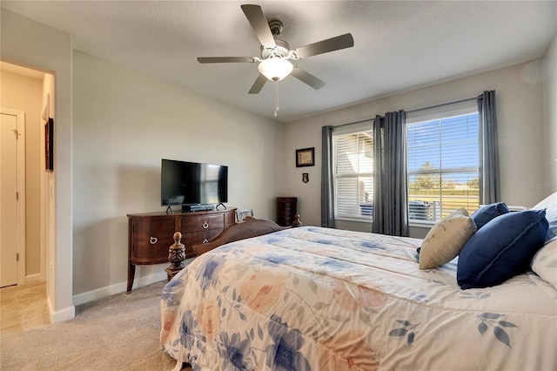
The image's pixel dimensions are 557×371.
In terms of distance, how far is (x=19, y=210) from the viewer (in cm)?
291

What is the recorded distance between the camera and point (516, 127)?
8.94 ft

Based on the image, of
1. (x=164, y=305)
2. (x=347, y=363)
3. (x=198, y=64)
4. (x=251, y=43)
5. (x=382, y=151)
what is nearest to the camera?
(x=347, y=363)

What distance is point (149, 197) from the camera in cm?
302

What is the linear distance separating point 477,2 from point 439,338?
93.8 inches

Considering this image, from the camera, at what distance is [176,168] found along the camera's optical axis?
2953 mm

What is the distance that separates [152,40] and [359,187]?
3496 mm

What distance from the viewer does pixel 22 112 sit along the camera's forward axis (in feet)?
9.56

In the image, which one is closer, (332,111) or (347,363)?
(347,363)

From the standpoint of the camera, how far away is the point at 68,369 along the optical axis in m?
1.55

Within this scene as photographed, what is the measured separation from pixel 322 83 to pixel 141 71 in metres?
2.24

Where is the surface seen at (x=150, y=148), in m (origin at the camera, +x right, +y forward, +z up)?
(-1.64, 3.04, 0.48)

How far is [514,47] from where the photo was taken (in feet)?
7.80

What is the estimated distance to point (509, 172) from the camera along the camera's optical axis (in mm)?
2760

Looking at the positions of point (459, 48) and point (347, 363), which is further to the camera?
point (459, 48)

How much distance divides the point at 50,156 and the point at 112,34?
1257 millimetres

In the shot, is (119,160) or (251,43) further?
(119,160)

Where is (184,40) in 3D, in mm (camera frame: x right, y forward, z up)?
(-896, 2260, 1388)

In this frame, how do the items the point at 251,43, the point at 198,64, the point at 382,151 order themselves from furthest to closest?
the point at 382,151 → the point at 198,64 → the point at 251,43

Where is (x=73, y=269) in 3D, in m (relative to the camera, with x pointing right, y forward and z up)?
(-2.13, 2.45, -0.87)

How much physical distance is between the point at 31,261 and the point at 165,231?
1952 millimetres

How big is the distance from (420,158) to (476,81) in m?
1.10

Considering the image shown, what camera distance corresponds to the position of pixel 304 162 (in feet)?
15.4
